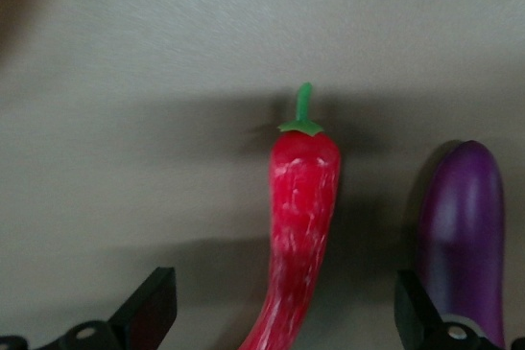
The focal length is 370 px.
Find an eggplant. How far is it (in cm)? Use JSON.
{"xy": [462, 222], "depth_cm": 16.6}
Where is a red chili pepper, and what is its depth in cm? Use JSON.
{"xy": [305, 160], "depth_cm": 15.5}
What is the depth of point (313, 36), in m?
0.168
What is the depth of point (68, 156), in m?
0.168
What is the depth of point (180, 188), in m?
0.176
